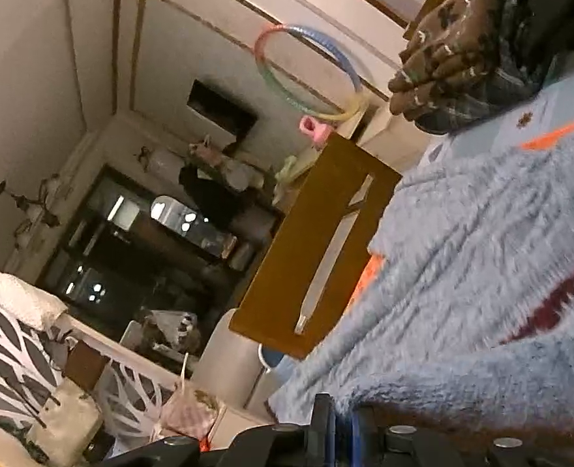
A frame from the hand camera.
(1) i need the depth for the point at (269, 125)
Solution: Relative to the camera, the point at (269, 125) sits at a depth of 4193 millimetres.
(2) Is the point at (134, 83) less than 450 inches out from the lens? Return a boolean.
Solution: true
